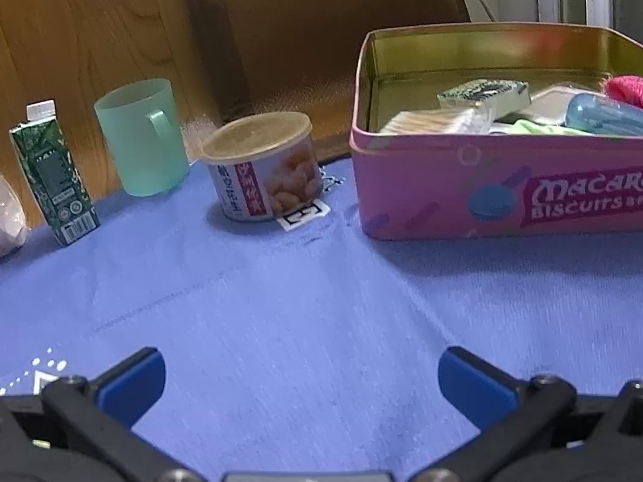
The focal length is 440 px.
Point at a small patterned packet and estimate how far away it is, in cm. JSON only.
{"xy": [485, 93], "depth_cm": 32.6}
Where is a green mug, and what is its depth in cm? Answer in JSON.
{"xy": [144, 136], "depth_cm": 36.6}
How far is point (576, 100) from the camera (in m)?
0.266
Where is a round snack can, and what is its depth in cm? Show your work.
Position in the image: (265, 166)
Opposite edges: (211, 176), (316, 157)
Apparent size = √((316 - 211)² + (176 - 157)²) = 107 px
Actual size ≈ 7.6 cm
Depth = focal length · actual size / apparent size = 440 · 7.6 / 107 = 31.3 cm
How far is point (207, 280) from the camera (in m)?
0.269
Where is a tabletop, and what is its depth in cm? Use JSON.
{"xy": [298, 304], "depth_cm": 23.7}
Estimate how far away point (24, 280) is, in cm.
32.6
